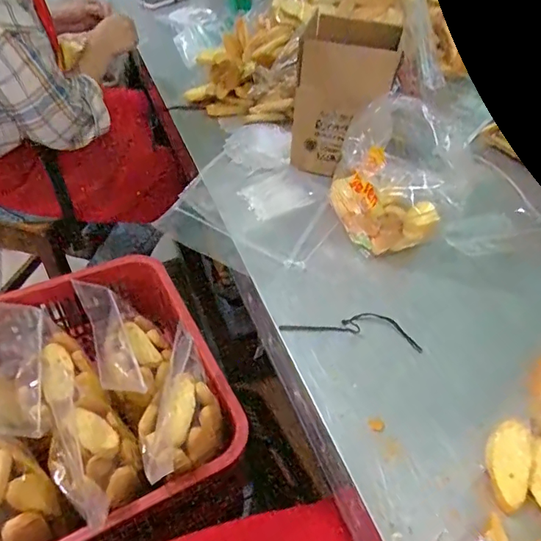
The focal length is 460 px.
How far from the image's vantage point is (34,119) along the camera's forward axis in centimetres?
79.0

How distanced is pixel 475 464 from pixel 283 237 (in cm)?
39.1

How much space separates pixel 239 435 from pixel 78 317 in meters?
0.446

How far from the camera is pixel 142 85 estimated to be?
1.228m

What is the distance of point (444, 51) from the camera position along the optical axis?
1.042 metres

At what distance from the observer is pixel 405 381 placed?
54.1 centimetres

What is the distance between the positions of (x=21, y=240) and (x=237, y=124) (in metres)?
0.556

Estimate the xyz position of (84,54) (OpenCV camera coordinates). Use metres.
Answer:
(-0.358, -0.418, 0.891)

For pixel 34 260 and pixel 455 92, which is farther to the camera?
pixel 34 260

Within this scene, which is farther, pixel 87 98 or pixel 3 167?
pixel 3 167

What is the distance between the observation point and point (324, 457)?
50.3 cm

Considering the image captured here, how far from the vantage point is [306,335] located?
0.579 metres

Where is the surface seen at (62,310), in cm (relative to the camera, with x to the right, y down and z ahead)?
(-38.7, 7.4, 85.7)

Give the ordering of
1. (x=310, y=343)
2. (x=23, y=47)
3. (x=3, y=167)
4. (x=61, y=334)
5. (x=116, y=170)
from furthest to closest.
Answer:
(x=116, y=170)
(x=3, y=167)
(x=23, y=47)
(x=61, y=334)
(x=310, y=343)

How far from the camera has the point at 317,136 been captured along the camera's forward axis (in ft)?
2.645

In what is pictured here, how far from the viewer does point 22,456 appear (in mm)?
546

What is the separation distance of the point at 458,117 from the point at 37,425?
1083mm

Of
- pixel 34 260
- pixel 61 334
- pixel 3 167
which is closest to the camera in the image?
pixel 61 334

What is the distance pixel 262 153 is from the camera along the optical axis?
87.9cm

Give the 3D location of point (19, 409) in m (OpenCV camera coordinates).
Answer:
(-0.319, 0.176, 0.587)

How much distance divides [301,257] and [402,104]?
0.944 ft

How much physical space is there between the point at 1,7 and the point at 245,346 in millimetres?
659
